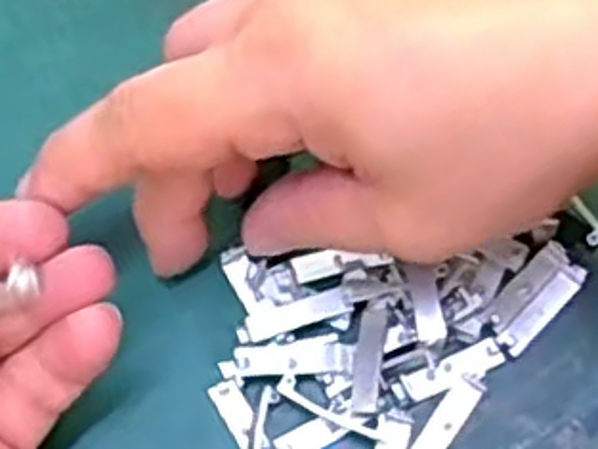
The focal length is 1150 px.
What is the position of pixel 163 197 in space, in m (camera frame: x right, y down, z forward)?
(-0.032, -0.006, 0.269)

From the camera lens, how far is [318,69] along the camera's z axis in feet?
0.720

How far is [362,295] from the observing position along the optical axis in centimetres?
28.6

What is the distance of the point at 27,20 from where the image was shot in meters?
0.321

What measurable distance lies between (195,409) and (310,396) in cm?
2.9

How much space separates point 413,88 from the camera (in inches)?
8.65

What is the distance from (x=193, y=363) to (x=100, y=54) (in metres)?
0.093

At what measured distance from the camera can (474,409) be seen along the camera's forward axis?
28.3 centimetres

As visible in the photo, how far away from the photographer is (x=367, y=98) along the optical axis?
22.0 cm

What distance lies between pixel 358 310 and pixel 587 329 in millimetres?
59

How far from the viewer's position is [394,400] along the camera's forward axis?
11.05 inches

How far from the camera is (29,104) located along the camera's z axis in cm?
31.4

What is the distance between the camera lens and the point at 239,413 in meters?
0.282

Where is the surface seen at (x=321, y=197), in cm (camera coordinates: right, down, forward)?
(0.5, -0.6, 25.8)

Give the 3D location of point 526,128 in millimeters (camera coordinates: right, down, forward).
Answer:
(44, -19, 223)
